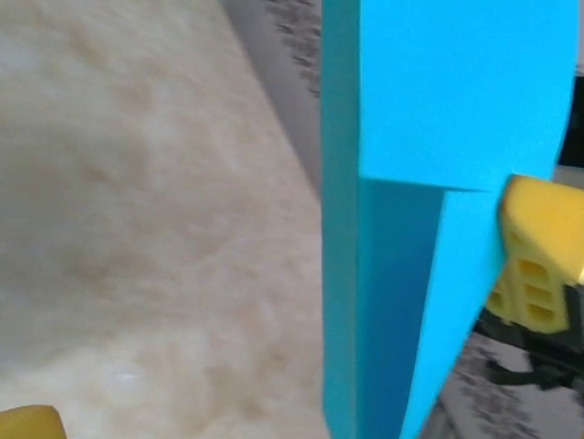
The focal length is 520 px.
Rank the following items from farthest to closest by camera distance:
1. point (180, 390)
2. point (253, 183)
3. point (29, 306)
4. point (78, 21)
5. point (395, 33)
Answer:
point (253, 183), point (78, 21), point (180, 390), point (29, 306), point (395, 33)

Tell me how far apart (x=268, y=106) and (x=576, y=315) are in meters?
0.623

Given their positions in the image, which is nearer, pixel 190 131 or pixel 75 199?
pixel 75 199

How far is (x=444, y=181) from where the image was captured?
5.63 inches

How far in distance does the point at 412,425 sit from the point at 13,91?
0.347 metres

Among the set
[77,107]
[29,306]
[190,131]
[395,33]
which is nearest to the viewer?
[395,33]

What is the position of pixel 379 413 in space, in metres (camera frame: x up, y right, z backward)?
(-0.051, 0.023, -0.132)

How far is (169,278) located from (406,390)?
0.295 meters

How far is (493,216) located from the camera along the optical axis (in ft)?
0.525

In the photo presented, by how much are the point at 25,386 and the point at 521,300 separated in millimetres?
242

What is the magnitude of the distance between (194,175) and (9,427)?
427 mm

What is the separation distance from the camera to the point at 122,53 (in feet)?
1.636

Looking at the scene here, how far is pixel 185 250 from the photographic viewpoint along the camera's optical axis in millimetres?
433

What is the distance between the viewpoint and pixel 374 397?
0.133 metres

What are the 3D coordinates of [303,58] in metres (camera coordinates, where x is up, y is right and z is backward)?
(0.248, 0.018, -0.820)

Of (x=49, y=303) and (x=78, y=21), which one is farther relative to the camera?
(x=78, y=21)

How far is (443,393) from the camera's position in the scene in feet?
2.455

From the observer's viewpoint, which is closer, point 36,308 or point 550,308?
point 550,308

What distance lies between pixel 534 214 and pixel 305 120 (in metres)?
0.680

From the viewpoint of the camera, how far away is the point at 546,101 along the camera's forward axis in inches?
6.65

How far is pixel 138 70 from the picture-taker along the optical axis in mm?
509

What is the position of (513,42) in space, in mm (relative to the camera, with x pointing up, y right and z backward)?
(53, 67, -155)

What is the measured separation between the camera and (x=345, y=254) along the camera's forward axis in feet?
0.459
